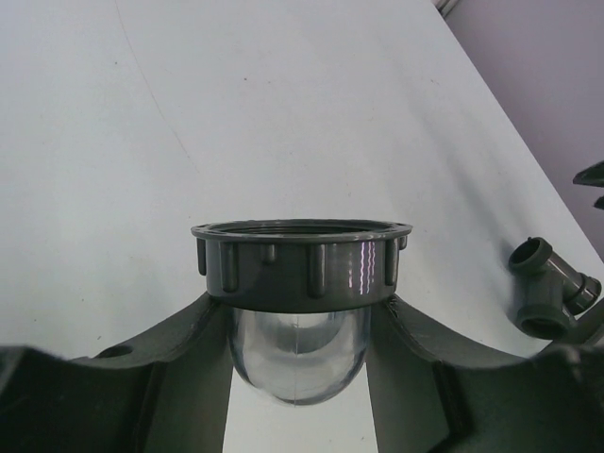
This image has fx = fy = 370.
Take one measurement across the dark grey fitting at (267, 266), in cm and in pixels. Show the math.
Actual size ~ 6.3 cm
Opposite edges: (198, 266), (397, 266)
Size in the image = 397 - 198 = 199 px
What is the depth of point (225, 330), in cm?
11.8
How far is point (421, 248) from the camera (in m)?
0.476
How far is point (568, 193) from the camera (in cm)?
72.9
